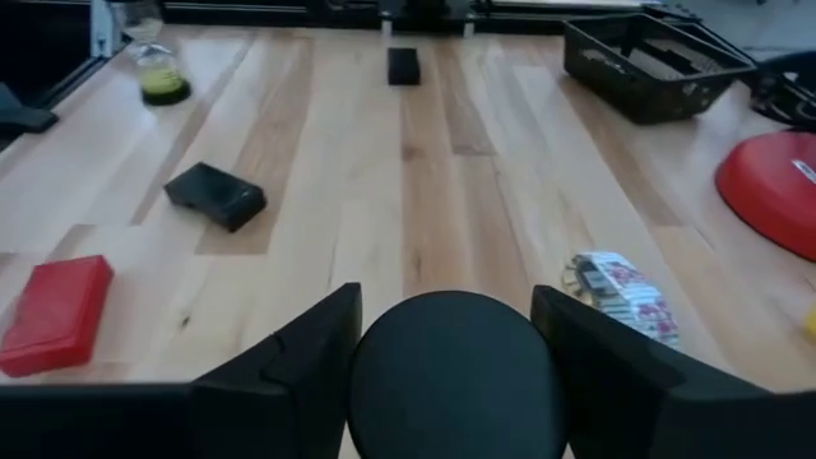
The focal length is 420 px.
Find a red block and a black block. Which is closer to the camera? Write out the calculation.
Red block: at (49, 338), depth ≈ 19.9 cm
Black block: at (403, 63), depth ≈ 44.8 cm
Comparison: 19.9 < 44.8
Closer: red block
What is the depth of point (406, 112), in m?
0.398
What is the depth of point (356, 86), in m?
0.433
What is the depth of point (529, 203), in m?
0.310
